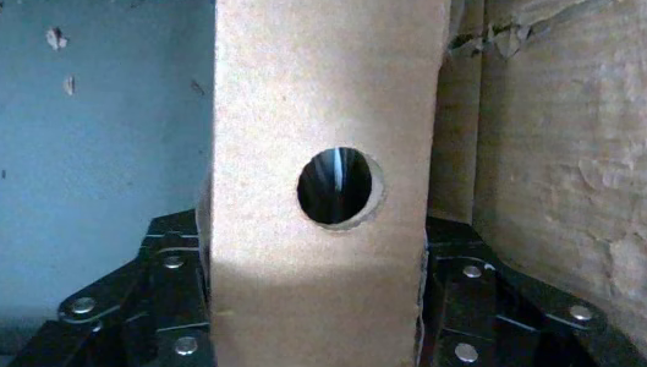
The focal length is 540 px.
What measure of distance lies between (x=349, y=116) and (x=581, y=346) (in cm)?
6.2

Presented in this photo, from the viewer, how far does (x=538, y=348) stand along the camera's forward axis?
0.365ft

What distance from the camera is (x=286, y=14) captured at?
111 mm

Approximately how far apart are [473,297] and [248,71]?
0.066m

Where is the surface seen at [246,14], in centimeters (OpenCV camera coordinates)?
(-1.6, -3.5, 11.0)

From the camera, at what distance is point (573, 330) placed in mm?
103

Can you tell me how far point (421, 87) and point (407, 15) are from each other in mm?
16

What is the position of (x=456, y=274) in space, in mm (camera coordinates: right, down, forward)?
(29, 20, 119)

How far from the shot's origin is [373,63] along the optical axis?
116 millimetres

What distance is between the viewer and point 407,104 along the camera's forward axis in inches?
4.66

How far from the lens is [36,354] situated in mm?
86

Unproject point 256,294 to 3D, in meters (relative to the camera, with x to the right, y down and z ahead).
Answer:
(-0.015, 0.025, 0.118)

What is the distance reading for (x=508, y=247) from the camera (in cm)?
14.2

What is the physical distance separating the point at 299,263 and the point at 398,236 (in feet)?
0.076

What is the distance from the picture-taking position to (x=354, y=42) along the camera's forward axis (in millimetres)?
114

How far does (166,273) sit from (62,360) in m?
0.032

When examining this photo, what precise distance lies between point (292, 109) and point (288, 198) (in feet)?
0.063

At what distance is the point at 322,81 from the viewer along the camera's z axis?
114 millimetres
